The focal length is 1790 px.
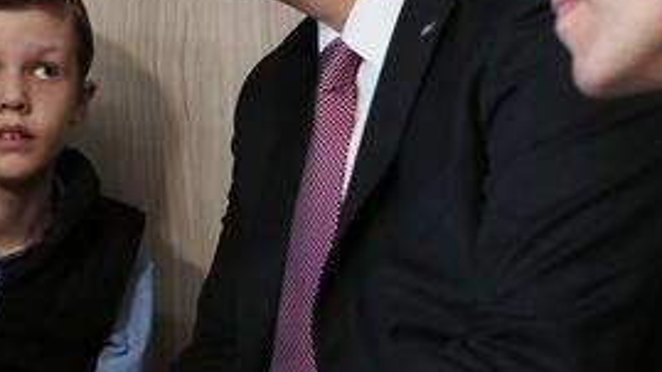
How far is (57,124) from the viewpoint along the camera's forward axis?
7.13 feet

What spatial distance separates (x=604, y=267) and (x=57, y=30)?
37.8 inches

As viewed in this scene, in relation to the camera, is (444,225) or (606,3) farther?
(444,225)

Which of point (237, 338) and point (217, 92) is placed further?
point (217, 92)

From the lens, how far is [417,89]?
1.62 meters

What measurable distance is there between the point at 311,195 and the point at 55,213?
0.52 m

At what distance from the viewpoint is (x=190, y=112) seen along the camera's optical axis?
8.12ft

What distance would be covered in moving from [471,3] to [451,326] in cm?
31

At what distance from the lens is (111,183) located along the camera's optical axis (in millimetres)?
2482

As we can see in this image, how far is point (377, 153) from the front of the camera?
5.32 feet

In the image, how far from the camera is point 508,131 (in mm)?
1514

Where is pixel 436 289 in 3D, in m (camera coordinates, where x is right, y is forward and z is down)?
(0.09, 1.57, 0.09)

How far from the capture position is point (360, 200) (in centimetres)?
162

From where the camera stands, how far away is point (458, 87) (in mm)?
1606

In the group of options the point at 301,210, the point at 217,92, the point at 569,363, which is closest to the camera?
the point at 569,363

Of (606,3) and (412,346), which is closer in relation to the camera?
(606,3)

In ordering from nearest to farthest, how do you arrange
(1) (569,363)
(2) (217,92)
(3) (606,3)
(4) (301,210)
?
(3) (606,3) < (1) (569,363) < (4) (301,210) < (2) (217,92)

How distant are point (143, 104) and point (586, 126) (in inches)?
43.7

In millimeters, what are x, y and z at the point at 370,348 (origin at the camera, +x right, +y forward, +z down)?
(36, 1621, 145)

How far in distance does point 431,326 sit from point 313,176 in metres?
0.30

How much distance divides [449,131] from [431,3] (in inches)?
5.6

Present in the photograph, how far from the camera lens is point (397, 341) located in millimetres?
1598

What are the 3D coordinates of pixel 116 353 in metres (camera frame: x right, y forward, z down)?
(-0.26, 2.22, 0.20)
